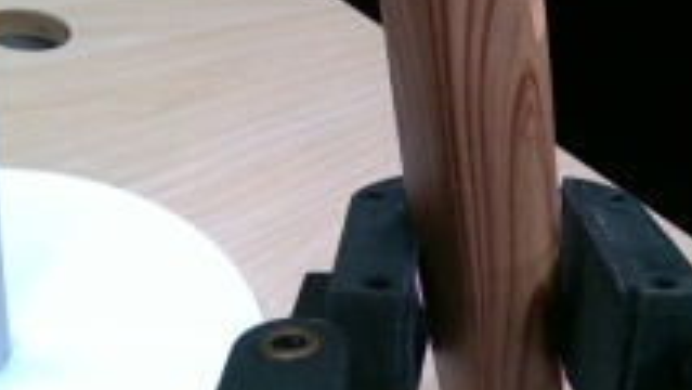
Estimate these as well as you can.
<question>How far from the surface at x=320, y=216 is the handle near x=479, y=177?
a. 1.8 inches b. 3.4 inches c. 12.1 inches d. 6.4 inches</question>
<answer>c</answer>
<question>The surface at x=108, y=180 to the surface at x=404, y=248, how far?
a. 8.1 inches b. 12.1 inches</question>
<answer>b</answer>
<question>I'm trying to figure out if the handle near x=479, y=177 or the surface at x=320, y=216 is closer to the camera. Which?
a. the surface at x=320, y=216 b. the handle near x=479, y=177</question>
<answer>b</answer>
